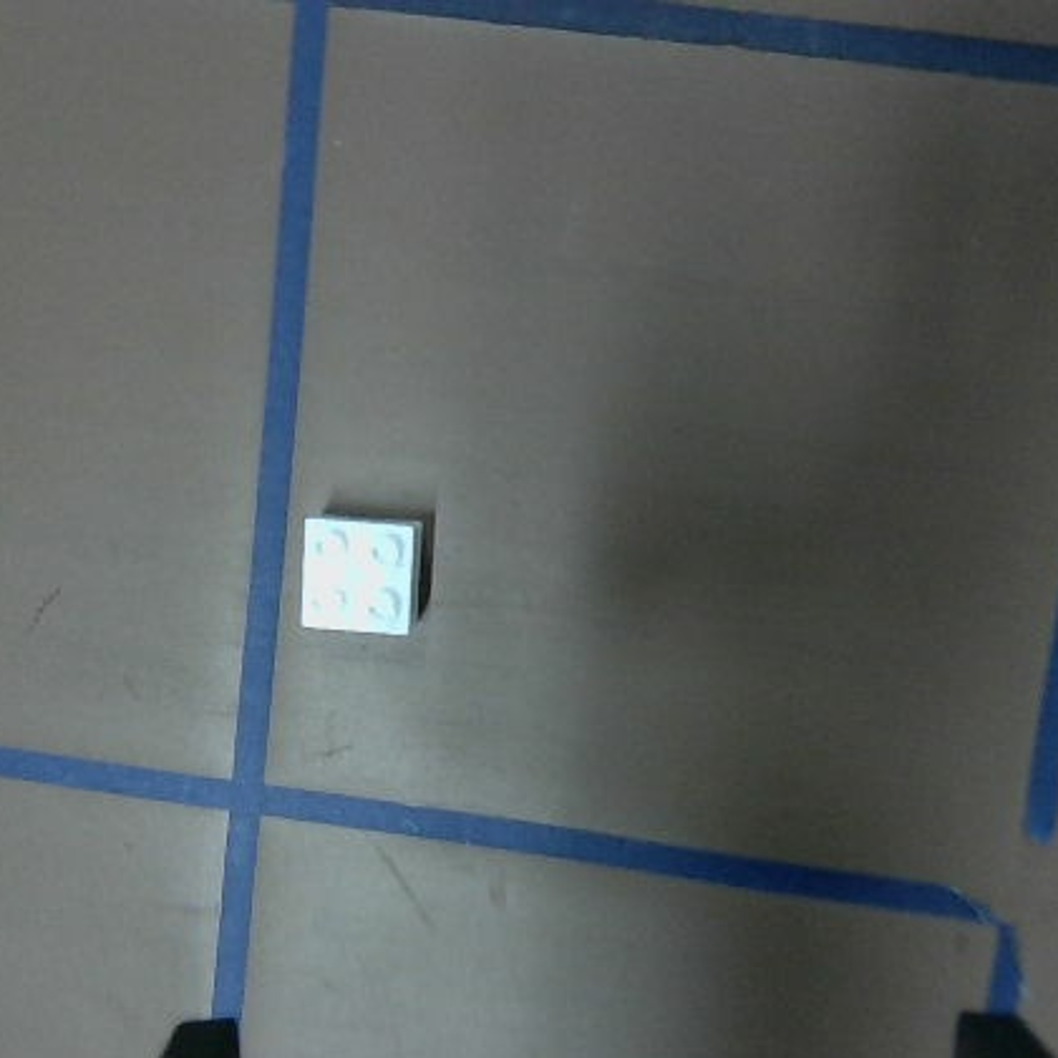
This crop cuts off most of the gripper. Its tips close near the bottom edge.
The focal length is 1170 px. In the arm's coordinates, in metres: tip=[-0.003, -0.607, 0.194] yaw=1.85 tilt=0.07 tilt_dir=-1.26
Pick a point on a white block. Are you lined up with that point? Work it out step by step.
White block: pixel (364, 565)
Where the gripper would land: (604, 721)
Error right in the picture ≈ -0.070 m
Error up in the picture ≈ 0.050 m
Picture right, in the arm's axes = (cos(yaw), sin(yaw)) = (cos(1.85), sin(1.85)) = (-0.276, 0.961)
Picture up, in the arm's axes = (-sin(yaw), cos(yaw)) = (-0.961, -0.276)
Move = error right × picture right + error up × picture up = -0.070 × (-0.276, 0.961) + 0.050 × (-0.961, -0.276) = (-0.029, -0.081) m
New position = tip + move = (-0.003, -0.607) + (-0.029, -0.081) = (-0.032, -0.688) m
Length of the move = √((-0.029)² + (-0.081)²) = 0.086 m
Lined up (within 0.02 m)? 0.086 ≥ 0.02, so no
